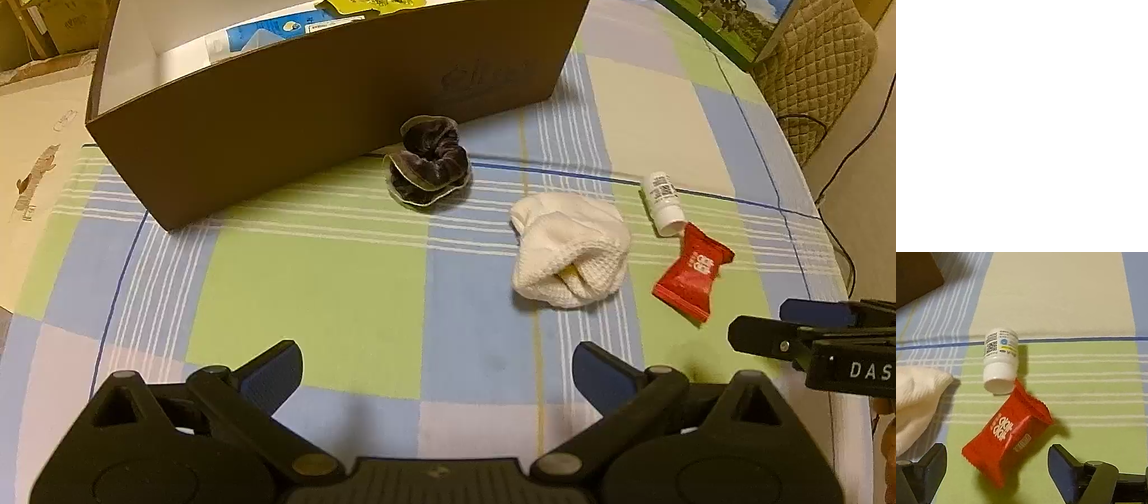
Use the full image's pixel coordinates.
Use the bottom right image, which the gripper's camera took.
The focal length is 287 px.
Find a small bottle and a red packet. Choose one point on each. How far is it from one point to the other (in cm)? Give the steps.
Small bottle: at (1001, 361), depth ≈ 20.9 cm
Red packet: at (1008, 432), depth ≈ 17.5 cm
Offset across the image ≈ 4.6 cm
Depth offset = 20.9 − 17.5 = 3.4 cm
Total distance = √(offset across the image² + depth offset²) = √(4.6² + 3.4²) = 5.7 cm
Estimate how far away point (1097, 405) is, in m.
0.197
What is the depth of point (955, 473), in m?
0.199
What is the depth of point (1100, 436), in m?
0.185
